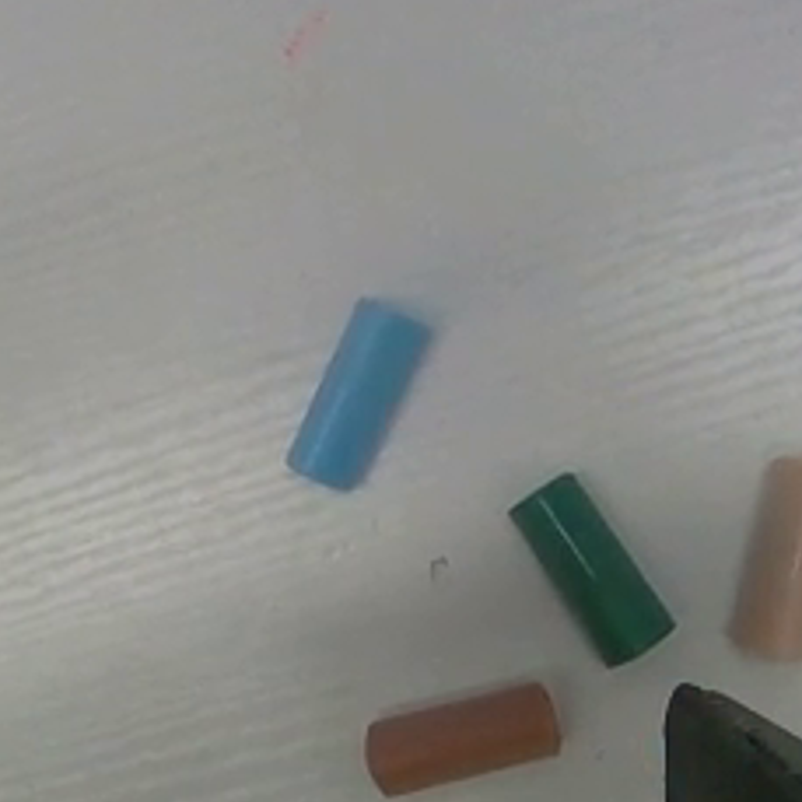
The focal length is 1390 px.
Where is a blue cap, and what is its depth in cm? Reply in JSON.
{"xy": [383, 348], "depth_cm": 22.2}
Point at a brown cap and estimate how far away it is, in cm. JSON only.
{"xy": [779, 614], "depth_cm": 21.0}
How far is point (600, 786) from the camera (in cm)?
22.4
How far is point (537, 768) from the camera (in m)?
0.227
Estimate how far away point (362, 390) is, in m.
0.223
